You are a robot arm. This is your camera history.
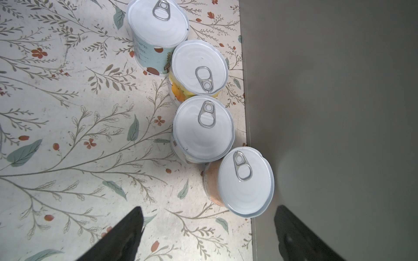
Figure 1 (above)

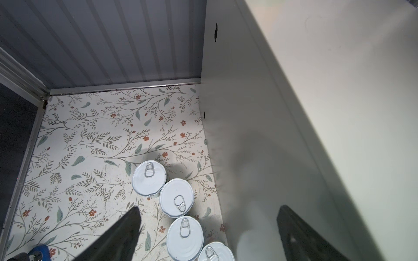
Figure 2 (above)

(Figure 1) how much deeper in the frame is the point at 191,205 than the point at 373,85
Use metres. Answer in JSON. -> {"value_m": 0.097}
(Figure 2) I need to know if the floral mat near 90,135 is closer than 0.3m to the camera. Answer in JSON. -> {"value": false}
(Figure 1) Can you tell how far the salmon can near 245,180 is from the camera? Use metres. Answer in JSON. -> {"value_m": 0.172}
